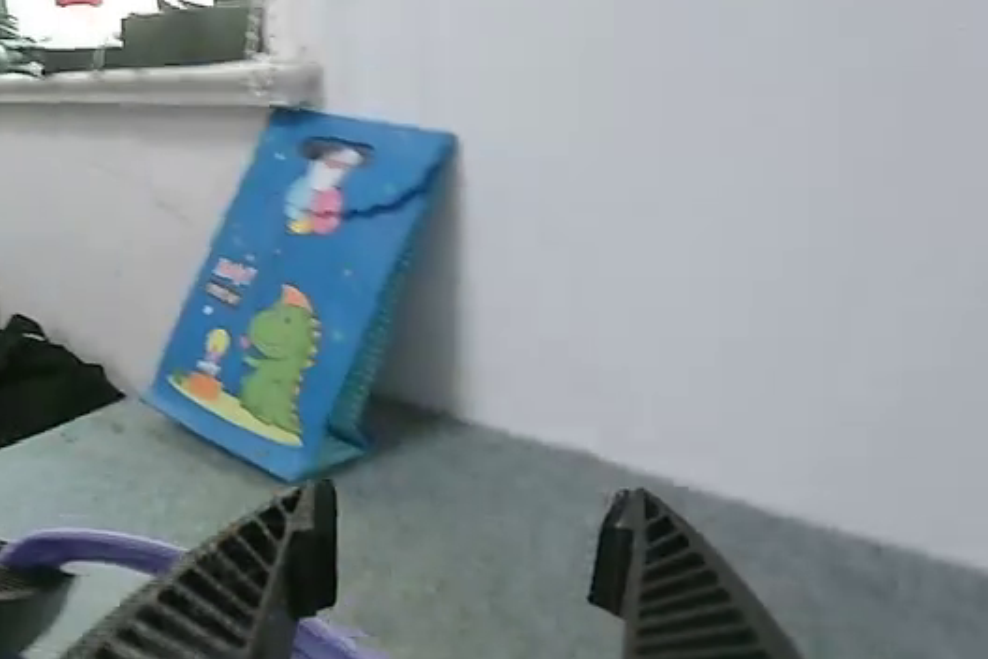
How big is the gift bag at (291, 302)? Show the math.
Physical size ≈ 26.6 cm
Endpoints: (243, 457), (349, 118)
Apparent size = sqrt((349 - 243)^2 + (457 - 118)^2) = 355 px
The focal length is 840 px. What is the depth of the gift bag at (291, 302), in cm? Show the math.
Depth = focal length * physical size / apparent size = 840 * 26.6 / 355 = 62.9 cm
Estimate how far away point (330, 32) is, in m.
0.65
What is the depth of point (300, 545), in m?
0.12
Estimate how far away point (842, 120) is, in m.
0.42
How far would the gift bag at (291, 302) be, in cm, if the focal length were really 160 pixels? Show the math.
Depth = focal length * physical size / apparent size = 160 * 26.6 / 355 = 12.0 cm
